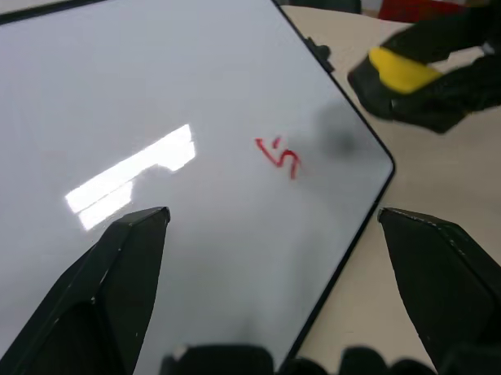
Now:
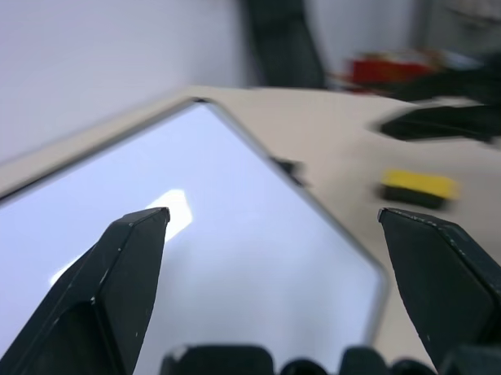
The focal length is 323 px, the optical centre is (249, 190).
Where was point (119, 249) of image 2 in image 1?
on the gripper
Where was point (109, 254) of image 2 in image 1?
on the gripper
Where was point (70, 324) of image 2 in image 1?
on the gripper
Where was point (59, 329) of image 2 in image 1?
on the gripper
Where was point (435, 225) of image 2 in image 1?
on the gripper
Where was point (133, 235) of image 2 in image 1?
on the gripper
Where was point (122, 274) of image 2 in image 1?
on the gripper
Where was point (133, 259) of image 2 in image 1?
on the gripper
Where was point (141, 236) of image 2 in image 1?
on the gripper
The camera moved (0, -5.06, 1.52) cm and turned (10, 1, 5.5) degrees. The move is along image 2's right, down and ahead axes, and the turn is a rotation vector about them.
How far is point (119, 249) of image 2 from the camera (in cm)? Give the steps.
Same point in image 1: it moves with the camera, so can't triangulate
Depth by eye ~ 6.7 cm
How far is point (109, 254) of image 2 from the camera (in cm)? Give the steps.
Same point in image 1: it moves with the camera, so can't triangulate
Depth by eye ~ 6.6 cm
